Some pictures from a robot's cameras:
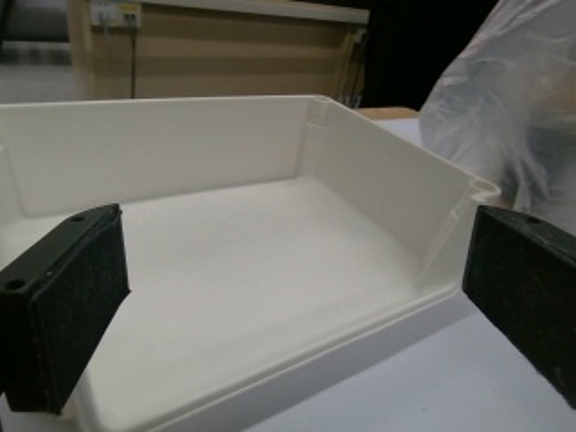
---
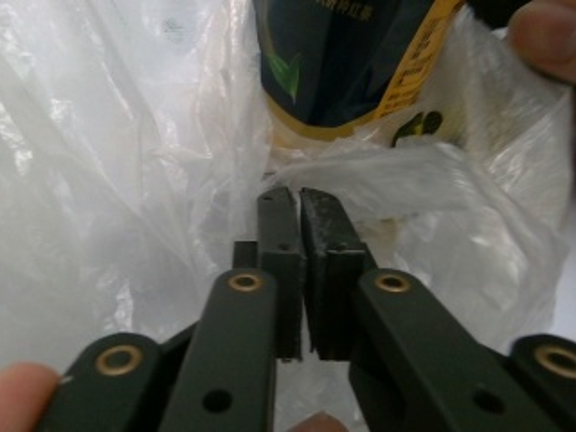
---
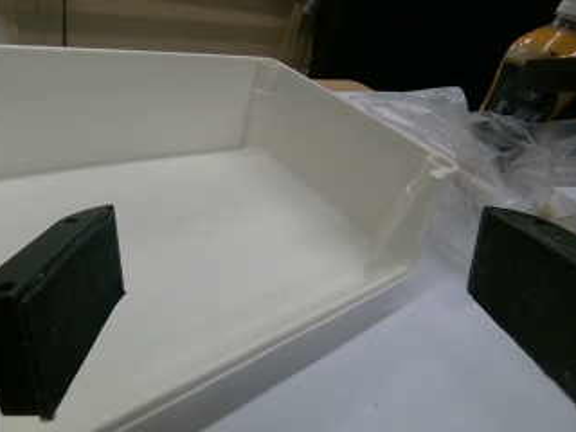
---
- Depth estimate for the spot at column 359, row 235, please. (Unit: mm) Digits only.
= 296
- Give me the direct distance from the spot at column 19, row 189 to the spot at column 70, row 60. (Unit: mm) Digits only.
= 90
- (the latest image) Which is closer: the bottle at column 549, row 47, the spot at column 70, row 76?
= spot at column 70, row 76
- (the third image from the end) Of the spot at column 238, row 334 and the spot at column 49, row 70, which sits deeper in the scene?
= spot at column 49, row 70
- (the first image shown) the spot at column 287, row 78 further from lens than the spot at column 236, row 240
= yes
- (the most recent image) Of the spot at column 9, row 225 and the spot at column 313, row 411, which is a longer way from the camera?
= spot at column 9, row 225
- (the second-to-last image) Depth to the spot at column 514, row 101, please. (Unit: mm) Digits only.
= 147
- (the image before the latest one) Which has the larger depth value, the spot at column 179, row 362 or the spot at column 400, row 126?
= spot at column 400, row 126
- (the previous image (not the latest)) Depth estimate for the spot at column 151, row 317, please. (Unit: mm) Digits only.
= 150
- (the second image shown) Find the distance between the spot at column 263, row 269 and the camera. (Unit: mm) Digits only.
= 79
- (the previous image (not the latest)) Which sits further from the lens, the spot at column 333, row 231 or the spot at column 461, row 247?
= spot at column 461, row 247
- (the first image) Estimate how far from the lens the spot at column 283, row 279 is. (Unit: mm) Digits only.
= 272
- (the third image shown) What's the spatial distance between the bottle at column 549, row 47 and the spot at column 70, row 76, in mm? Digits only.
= 335
